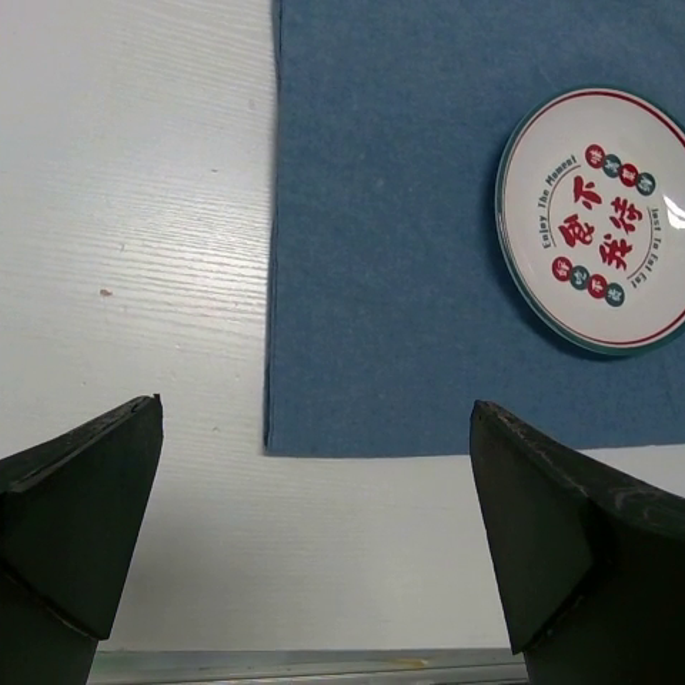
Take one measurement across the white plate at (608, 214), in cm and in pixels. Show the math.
Real size ≈ 19.7 cm
Edge pixels: (562, 93), (654, 345)
Size in pixels = √((654 − 562)² + (345 − 93)²) = 268 px
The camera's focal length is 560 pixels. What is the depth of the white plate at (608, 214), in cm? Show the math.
Depth = focal length × real size ÷ size in pixels = 560 × 19.7 ÷ 268 = 41.2 cm
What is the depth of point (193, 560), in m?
0.33
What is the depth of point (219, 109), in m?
0.35
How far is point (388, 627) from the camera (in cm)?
36.3
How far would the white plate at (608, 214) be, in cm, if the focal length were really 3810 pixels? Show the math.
Depth = focal length × real size ÷ size in pixels = 3810 × 19.7 ÷ 268 = 280.1 cm
